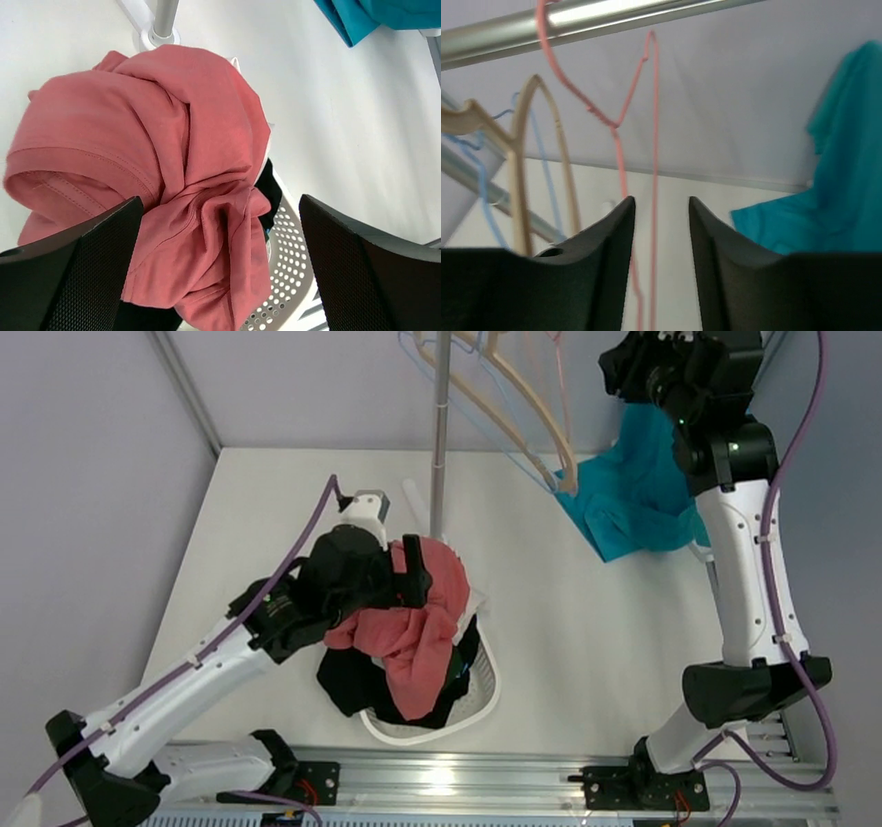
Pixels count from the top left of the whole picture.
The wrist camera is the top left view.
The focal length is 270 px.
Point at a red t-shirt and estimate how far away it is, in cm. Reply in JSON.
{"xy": [158, 138], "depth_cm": 21.2}
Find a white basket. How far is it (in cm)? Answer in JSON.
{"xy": [293, 276], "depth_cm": 36.4}
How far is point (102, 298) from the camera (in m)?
0.100
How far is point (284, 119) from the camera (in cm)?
44.7
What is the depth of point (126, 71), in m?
0.228
